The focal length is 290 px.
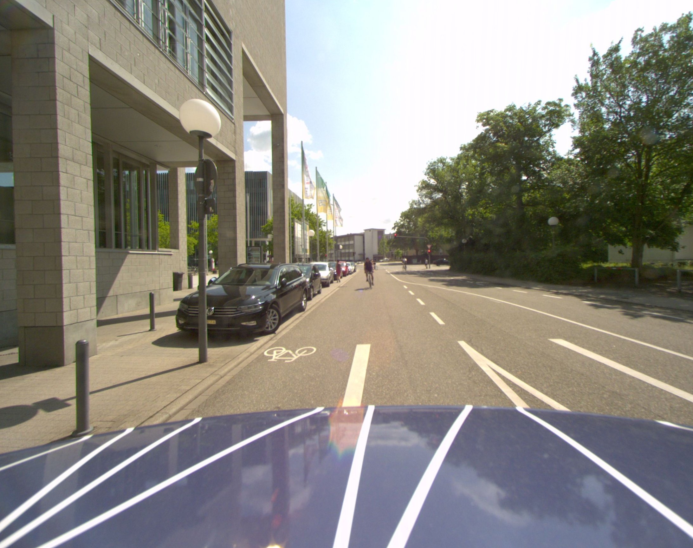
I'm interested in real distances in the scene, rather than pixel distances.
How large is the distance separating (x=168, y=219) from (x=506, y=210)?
24949 mm

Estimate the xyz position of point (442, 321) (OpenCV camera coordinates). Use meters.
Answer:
(2.61, 1.26, 7.54)

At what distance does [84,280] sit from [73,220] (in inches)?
36.0

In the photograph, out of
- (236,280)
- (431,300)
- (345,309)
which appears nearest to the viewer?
(236,280)

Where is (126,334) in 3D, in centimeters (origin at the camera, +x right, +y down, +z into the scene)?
(-483, 134, 698)

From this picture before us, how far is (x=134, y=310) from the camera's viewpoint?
921 centimetres

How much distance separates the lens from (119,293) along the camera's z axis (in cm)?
862

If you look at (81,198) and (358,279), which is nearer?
(81,198)

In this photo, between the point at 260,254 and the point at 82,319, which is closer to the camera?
the point at 82,319

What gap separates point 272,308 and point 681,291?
49.6 ft

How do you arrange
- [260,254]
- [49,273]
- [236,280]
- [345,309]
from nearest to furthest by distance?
[49,273] < [236,280] < [345,309] < [260,254]

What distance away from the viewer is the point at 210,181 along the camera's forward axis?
14.3 ft

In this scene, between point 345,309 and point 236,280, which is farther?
point 345,309

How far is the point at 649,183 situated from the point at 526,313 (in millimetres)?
13310

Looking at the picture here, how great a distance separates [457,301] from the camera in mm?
10882

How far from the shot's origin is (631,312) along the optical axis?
26.4 feet

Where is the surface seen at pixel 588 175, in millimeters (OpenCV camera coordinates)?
(12461, -4992, 13475)

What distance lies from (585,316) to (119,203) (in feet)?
45.6

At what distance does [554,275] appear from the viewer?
15.3 metres

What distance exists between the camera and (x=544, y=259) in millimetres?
16146

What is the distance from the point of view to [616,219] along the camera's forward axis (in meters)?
15.3

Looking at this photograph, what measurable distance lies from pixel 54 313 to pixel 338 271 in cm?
1681

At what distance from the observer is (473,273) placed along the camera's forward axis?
28248 millimetres
